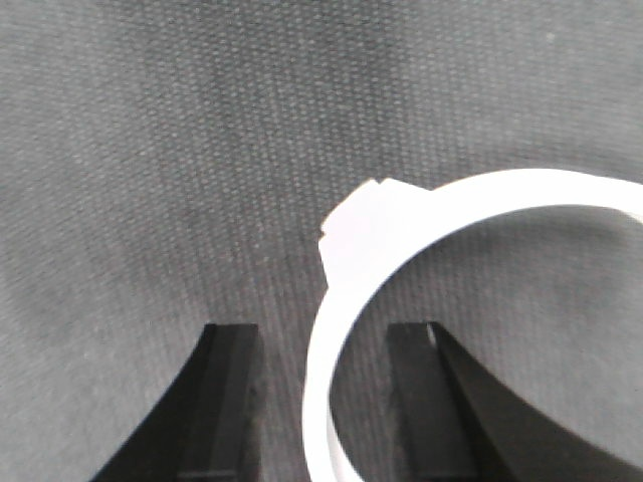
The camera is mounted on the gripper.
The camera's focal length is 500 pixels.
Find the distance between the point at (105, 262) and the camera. 5.3 inches
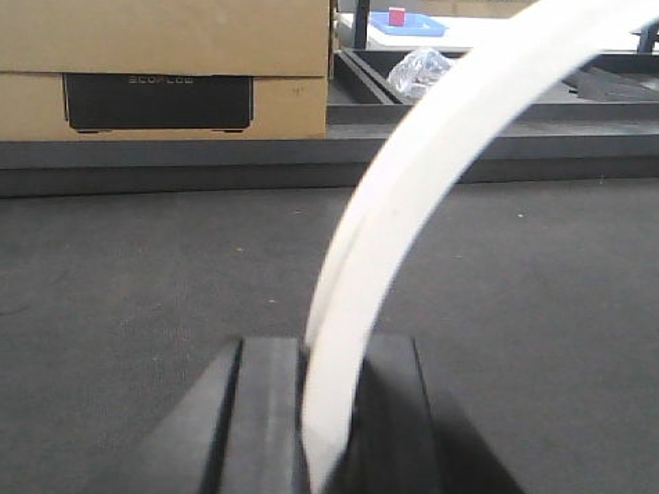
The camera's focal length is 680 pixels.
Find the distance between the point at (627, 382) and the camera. 25.4 inches
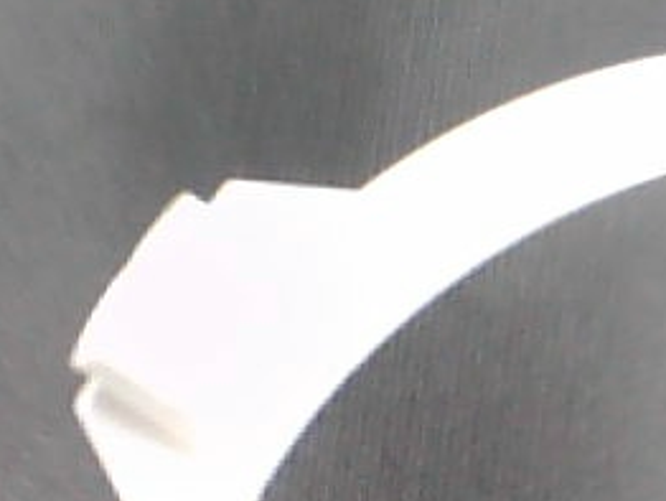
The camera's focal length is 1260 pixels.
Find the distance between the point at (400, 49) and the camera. 11.5 inches
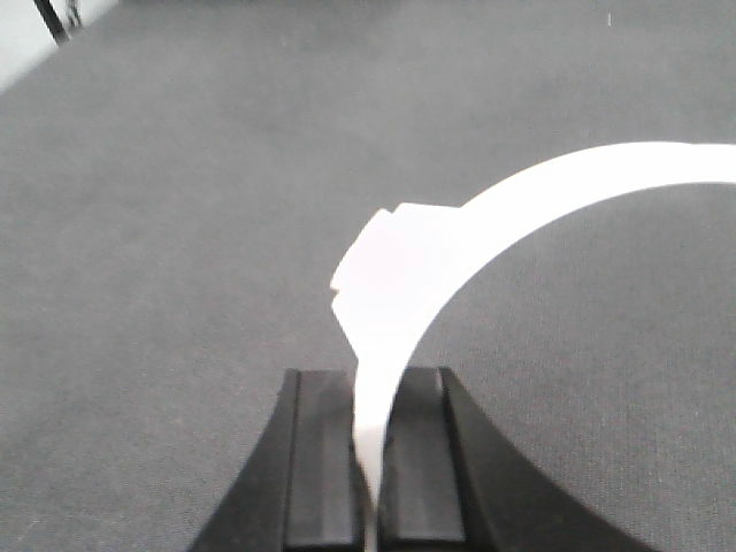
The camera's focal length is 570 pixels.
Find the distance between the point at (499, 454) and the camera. 3.3 inches
